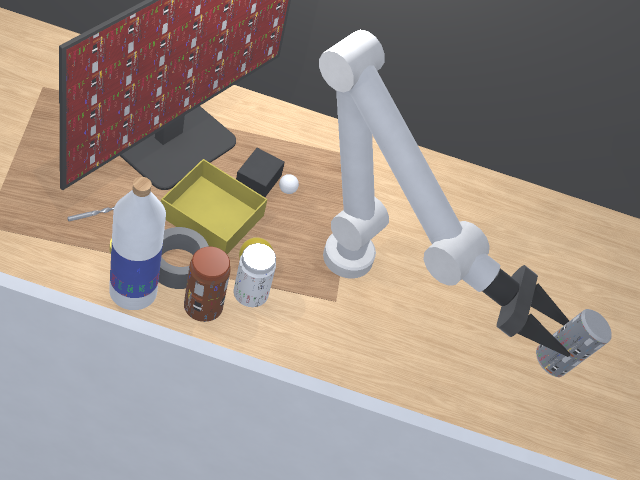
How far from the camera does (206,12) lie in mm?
2067

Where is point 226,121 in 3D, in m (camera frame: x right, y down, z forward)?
(-0.198, -0.251, 2.376)

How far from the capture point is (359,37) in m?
1.871

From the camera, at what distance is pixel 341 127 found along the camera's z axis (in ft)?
6.423

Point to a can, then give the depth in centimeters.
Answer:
(575,342), 186.2 centimeters

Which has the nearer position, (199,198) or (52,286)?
(52,286)

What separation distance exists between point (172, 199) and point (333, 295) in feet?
1.211

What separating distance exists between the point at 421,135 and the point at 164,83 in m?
0.734

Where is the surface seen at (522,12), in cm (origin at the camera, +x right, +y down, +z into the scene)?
(41.3, -46.4, 228.6)

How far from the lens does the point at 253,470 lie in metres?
1.689

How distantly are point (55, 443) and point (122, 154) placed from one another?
67.5 cm

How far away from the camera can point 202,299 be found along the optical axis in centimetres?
200.3

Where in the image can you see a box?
(260, 172)

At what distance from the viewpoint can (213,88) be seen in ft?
7.467

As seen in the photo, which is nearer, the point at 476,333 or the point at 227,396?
the point at 227,396

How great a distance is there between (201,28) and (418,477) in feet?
3.158

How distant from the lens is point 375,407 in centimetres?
147.6

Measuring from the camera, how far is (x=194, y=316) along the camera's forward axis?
205.2 cm

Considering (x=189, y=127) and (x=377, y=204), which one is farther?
(x=189, y=127)
